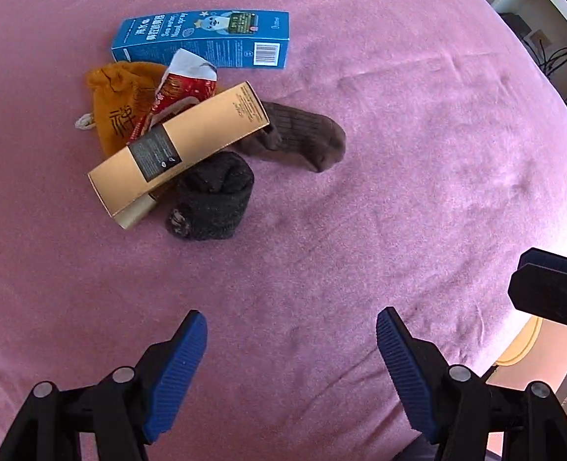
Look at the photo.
1. Compute the depth of the pink bed seen at column 389, row 154 in camera coordinates. [millimeters] Number only.
245
2. Compute the depth of the red-and-white wrapper seen at column 185, row 90 in camera coordinates. [millimeters] Number only.
168
3. Compute the depth of the blue box seen at column 202, row 39 in camera coordinates. [millimeters] Number only.
194
4. Compute the depth of the spot at column 242, row 301 in camera coordinates. [millimeters] Number only.
209
5. Compute the depth of the spot at column 302, row 238 in camera coordinates. [millimeters] Number only.
222
